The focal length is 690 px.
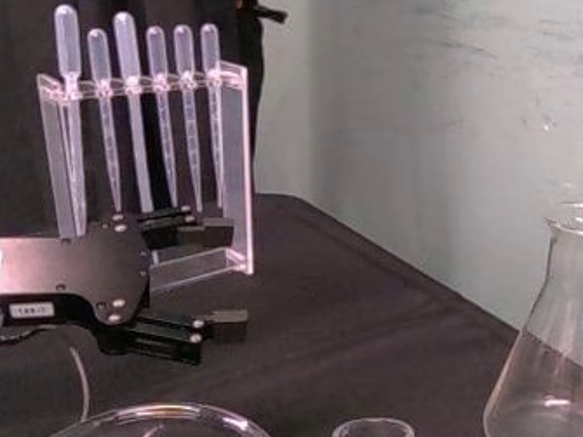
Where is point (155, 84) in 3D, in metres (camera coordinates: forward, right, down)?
(0.560, -0.107, -0.107)

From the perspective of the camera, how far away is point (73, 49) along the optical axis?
517mm

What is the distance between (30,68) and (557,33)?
2.625 ft

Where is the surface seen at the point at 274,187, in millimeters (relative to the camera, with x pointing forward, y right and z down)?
(1580, -36, -71)

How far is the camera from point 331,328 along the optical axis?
1.828 feet

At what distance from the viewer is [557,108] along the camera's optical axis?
2.600 ft

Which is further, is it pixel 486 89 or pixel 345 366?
pixel 486 89

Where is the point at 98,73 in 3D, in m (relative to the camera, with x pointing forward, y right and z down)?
(0.542, -0.147, -0.111)

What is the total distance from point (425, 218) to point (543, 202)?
26.2 cm

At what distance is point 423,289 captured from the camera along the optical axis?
23.95 inches

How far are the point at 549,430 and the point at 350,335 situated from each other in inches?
7.84

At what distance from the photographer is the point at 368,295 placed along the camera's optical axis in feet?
1.99

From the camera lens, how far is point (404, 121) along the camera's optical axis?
1.08m

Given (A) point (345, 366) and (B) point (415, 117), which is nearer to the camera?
(A) point (345, 366)

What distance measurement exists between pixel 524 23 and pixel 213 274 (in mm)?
490

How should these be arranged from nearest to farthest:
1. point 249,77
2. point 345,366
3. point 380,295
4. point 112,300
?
point 112,300 < point 345,366 < point 380,295 < point 249,77

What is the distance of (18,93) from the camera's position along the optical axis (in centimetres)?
116.3

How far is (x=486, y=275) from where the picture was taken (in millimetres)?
970

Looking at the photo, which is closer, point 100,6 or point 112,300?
point 112,300

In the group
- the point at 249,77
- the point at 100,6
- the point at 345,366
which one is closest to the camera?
the point at 345,366

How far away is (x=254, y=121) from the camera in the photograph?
127.1cm

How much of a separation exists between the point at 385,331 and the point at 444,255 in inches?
20.81

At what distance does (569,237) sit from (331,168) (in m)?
0.99
